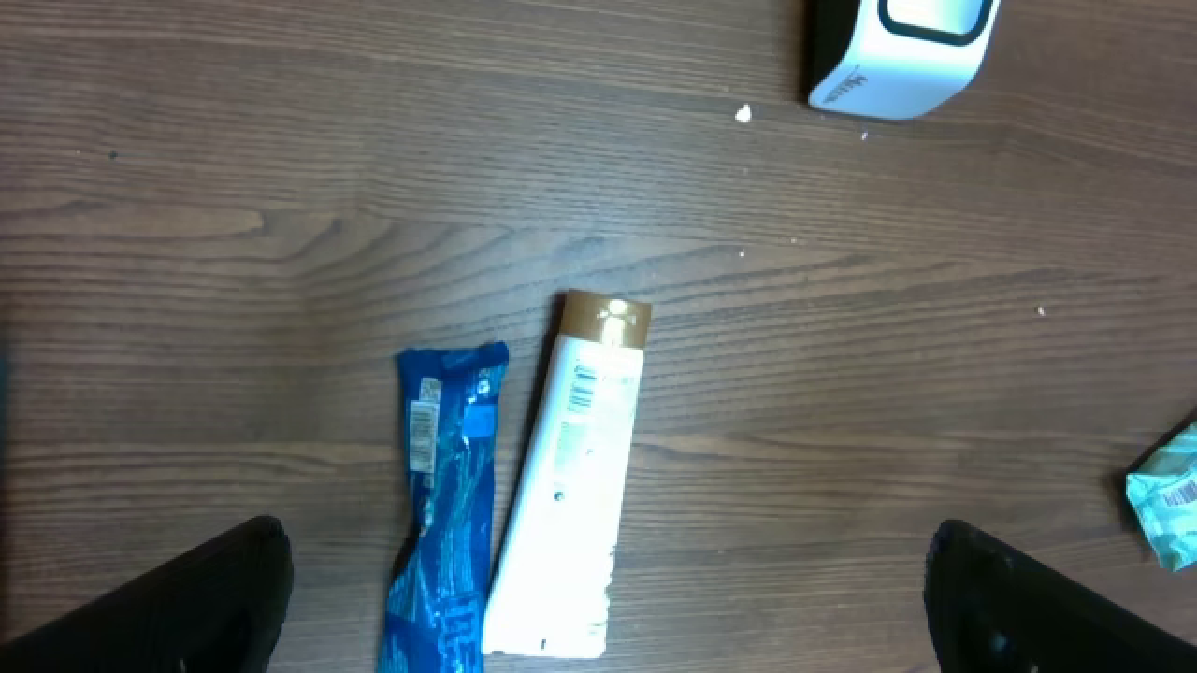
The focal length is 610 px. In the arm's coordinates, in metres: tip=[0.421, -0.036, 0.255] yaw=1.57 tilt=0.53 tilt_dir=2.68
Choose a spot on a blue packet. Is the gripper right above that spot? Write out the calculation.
Blue packet: at (451, 380)
Spot straight below the gripper: (489, 407)
Gap right in the picture ~ -0.020 m
Gap up in the picture ~ 0.013 m
Picture right, in the arm's axes = (cos(yaw), sin(yaw)) = (cos(1.57), sin(1.57)) = (0.001, 1.000)
Picture up, in the arm's axes = (-sin(yaw), cos(yaw)) = (-1.000, 0.001)
Move = gap right * picture right + gap up * picture up = -0.020 * (0.001, 1.000) + 0.013 * (-1.000, 0.001) = (-0.013, -0.020) m
Goal = tip + move = (0.421, -0.036) + (-0.013, -0.020) = (0.408, -0.056) m
Length of the move = sqrt((-0.013)**2 + (-0.020)**2) = 0.024 m
Lined up (within 0.02 m)? 0.024 >= 0.02, so no
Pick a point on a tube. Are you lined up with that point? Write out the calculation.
Tube: at (547, 608)
Spot straight below the gripper: (489, 407)
Gap right in the picture ~ 0.034 m
Gap up in the picture ~ -0.117 m
Picture right, in the arm's axes = (cos(yaw), sin(yaw)) = (cos(1.57), sin(1.57)) = (0.001, 1.000)
Picture up, in the arm's axes = (-sin(yaw), cos(yaw)) = (-1.000, 0.001)
Move = gap right * picture right + gap up * picture up = 0.034 * (0.001, 1.000) + (-0.117) * (-1.000, 0.001) = (0.117, 0.034) m
Goal = tip + move = (0.421, -0.036) + (0.117, 0.034) = (0.538, -0.002) m
Length of the move = sqrt(0.117**2 + 0.034**2) = 0.122 m
Lined up (within 0.02 m)? 0.122 >= 0.02, so no
